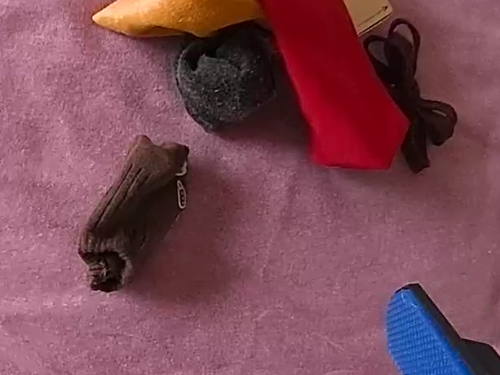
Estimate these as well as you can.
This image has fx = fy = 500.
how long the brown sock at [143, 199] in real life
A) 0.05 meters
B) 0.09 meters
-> B) 0.09 meters
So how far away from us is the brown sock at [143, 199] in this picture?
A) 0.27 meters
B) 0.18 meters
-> A) 0.27 meters
